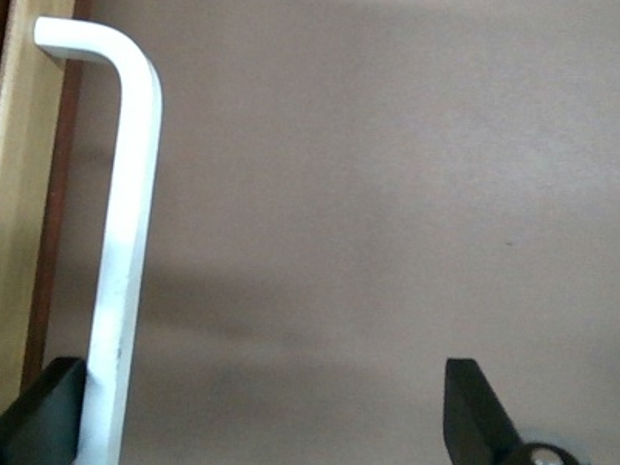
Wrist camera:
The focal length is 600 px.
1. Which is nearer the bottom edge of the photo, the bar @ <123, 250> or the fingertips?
the fingertips
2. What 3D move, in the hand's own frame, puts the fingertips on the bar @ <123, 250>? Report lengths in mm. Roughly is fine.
left 33, up 43, back 17
